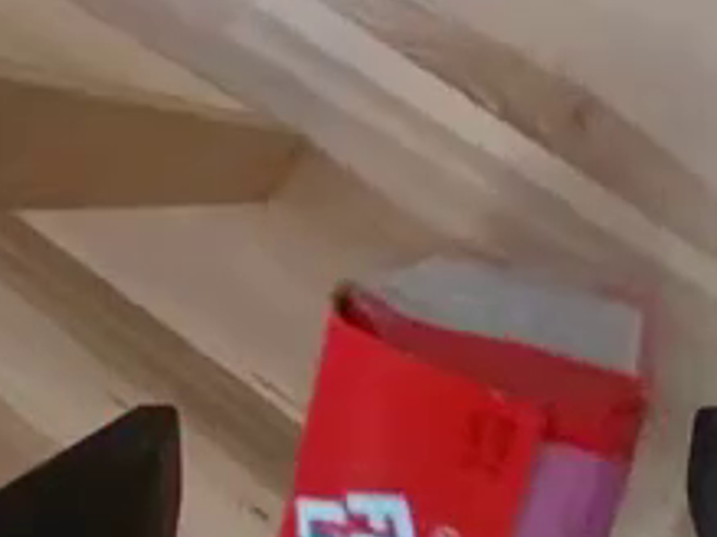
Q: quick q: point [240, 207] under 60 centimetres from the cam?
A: yep
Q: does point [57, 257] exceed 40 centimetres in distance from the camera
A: nope
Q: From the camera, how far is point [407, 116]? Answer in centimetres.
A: around 25.5 centimetres
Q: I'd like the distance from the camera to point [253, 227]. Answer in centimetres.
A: around 26.5 centimetres
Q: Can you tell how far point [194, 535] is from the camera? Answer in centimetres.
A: around 27.4 centimetres
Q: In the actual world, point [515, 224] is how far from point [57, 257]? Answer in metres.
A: around 0.119 metres
